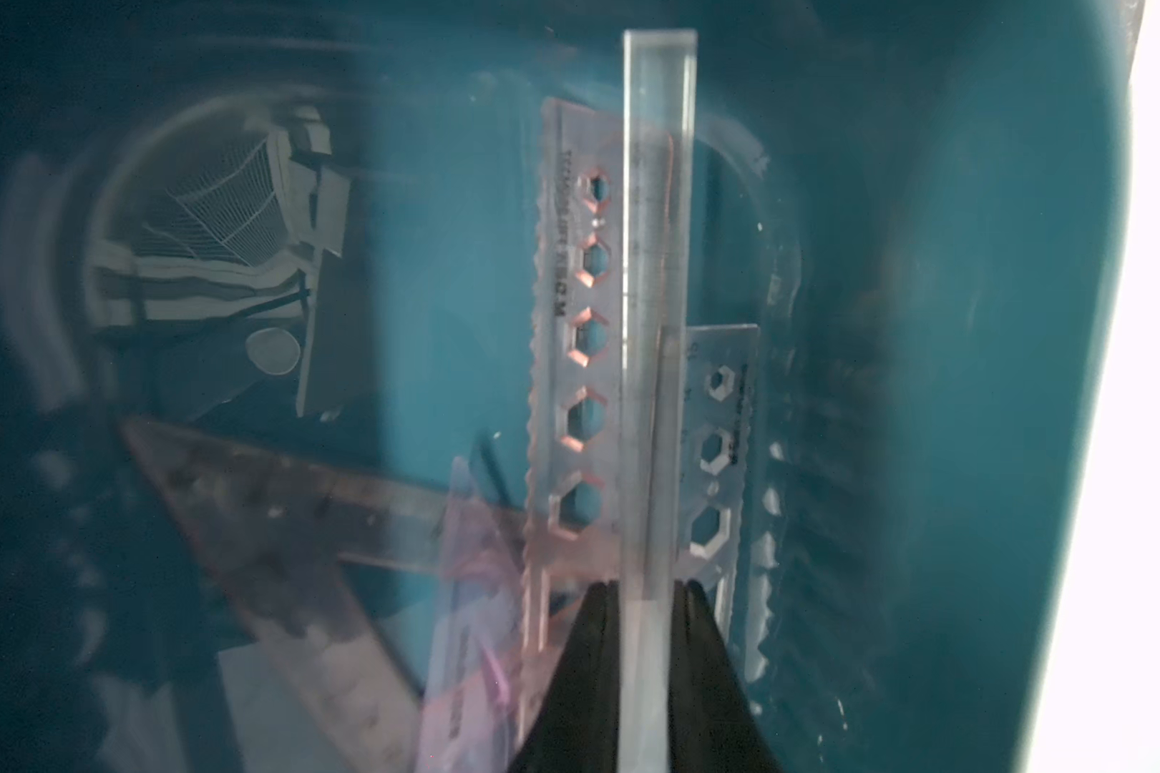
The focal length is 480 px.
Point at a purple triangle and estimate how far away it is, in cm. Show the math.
Pixel: (468, 593)
Edges: (435, 619), (520, 627)
Size in pixels = sqrt((520 - 435)^2 + (627 - 619)^2) = 85 px
Real size ≈ 1.8 cm
Depth = focal length * real size / size in pixels = 480 * 1.8 / 85 = 10.2 cm
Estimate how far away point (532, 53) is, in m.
0.086
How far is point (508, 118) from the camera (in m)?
0.088
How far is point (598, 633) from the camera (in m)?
0.080
